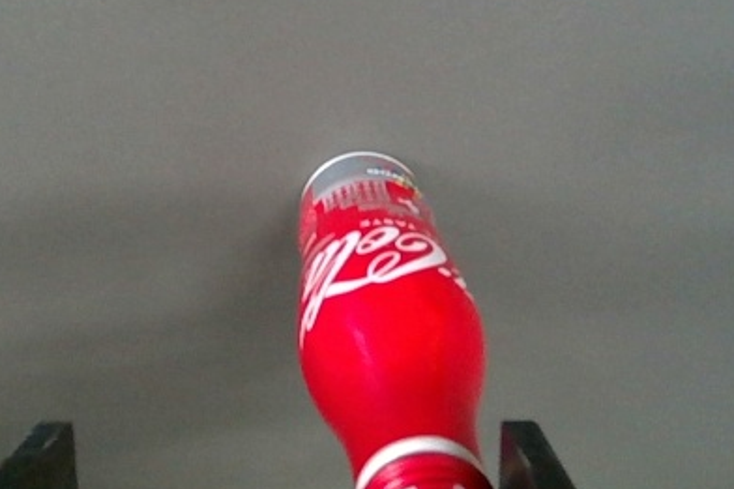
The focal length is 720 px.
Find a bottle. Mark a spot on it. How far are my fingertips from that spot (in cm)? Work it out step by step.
Where the fingertips would meet: at (279, 434), depth ≈ 15.5 cm
Bottle: at (394, 362), depth ≈ 15.6 cm
Ahead = object depth - fingertip depth = 15.6 - 15.5 = 0.1 cm
Right of the fingertips ≈ 2.5 cm
Down from the fingertips ≈ -1.5 cm
Distance = sqrt(ahead^2 + right^2 + down^2) = sqrt(0.1^2 + 2.5^2 + (-1.5)^2) = 2.9 cm
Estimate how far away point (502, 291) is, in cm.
31.9
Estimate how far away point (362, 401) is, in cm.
15.3
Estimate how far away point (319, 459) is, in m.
0.339
